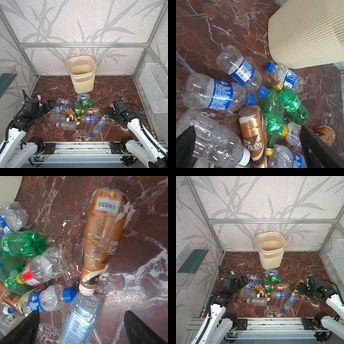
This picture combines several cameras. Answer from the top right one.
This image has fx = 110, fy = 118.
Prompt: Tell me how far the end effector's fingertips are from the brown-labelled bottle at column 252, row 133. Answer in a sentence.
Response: The distance from the fingertips to the brown-labelled bottle at column 252, row 133 is 17.5 cm.

